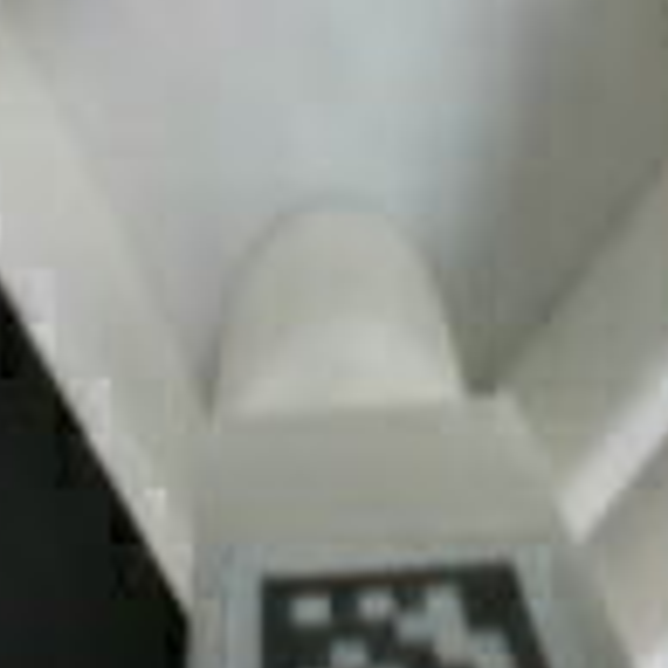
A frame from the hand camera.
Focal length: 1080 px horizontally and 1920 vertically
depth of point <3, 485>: 0.149 meters.
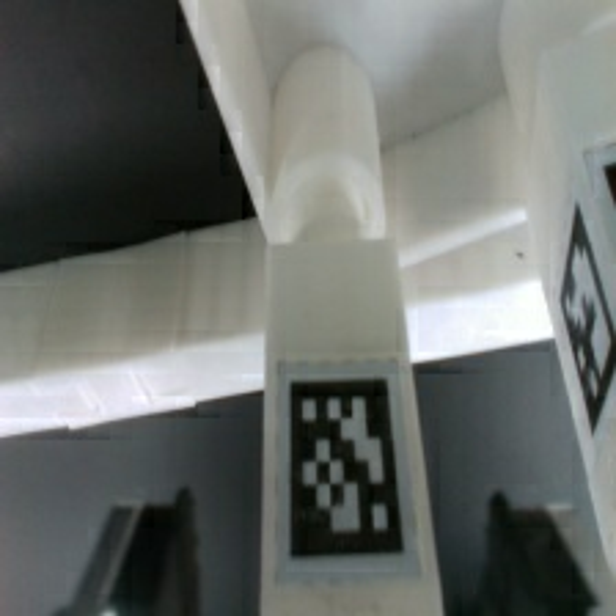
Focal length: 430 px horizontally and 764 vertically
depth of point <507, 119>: 0.131 meters.
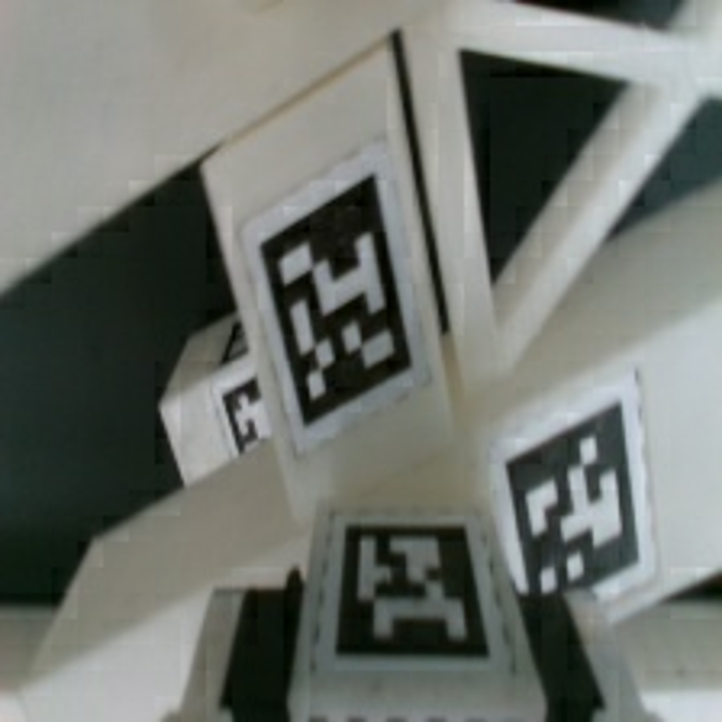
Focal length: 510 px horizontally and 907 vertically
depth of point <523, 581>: 0.103 meters.
